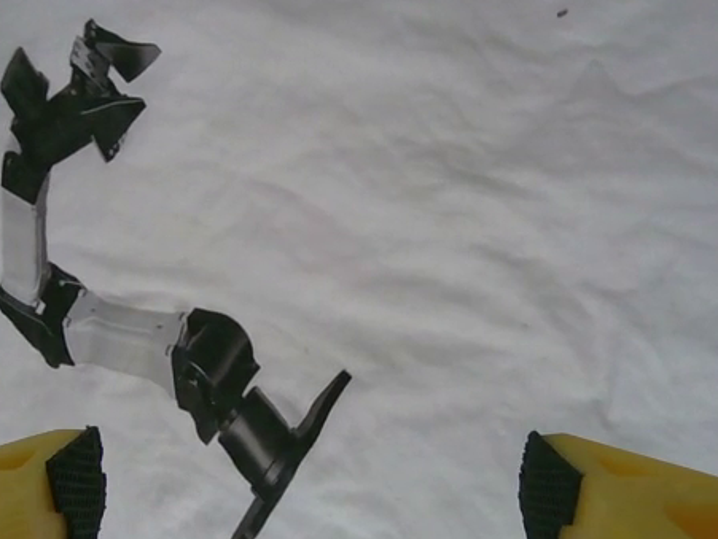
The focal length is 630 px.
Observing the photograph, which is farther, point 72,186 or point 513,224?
point 72,186

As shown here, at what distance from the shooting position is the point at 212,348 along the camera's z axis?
32.6 centimetres

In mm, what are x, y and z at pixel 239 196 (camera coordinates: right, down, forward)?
(-61, -38, 315)

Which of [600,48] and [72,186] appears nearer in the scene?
[600,48]

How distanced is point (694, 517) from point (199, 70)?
306mm

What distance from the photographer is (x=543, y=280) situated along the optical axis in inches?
9.99

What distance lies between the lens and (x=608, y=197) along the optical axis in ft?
0.79

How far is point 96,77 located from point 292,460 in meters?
0.24

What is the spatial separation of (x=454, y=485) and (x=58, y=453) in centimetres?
22.4

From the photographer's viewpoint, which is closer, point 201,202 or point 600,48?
point 600,48

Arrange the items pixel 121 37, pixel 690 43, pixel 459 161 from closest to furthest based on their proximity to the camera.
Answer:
pixel 690 43 < pixel 459 161 < pixel 121 37

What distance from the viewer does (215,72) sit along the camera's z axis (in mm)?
317

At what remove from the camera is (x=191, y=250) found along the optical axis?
1.088 ft

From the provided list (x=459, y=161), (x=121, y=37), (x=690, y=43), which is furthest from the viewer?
(x=121, y=37)

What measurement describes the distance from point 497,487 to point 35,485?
0.746 ft

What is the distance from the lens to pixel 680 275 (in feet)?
0.76

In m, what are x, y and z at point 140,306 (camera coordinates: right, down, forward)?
(-0.125, 0.021, 0.352)

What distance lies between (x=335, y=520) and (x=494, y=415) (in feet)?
0.32

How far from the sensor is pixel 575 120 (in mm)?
244

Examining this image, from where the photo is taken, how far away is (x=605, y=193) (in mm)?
241

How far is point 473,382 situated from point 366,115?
0.412 ft

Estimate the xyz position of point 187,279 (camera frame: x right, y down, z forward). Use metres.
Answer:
(-0.094, 0.005, 0.335)

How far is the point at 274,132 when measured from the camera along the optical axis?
304 millimetres
